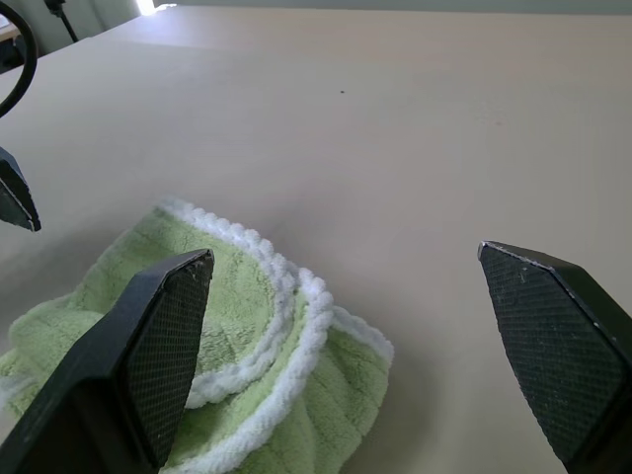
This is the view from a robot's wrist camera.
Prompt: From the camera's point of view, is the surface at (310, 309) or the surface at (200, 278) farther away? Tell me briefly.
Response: I think the surface at (310, 309).

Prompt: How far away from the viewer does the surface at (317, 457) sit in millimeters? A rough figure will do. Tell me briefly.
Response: 134 millimeters.

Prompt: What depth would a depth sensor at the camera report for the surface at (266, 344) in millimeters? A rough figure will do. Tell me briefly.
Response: About 142 millimeters.

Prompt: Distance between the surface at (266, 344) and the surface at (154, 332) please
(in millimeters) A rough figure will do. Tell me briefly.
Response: Estimated: 80 millimeters.

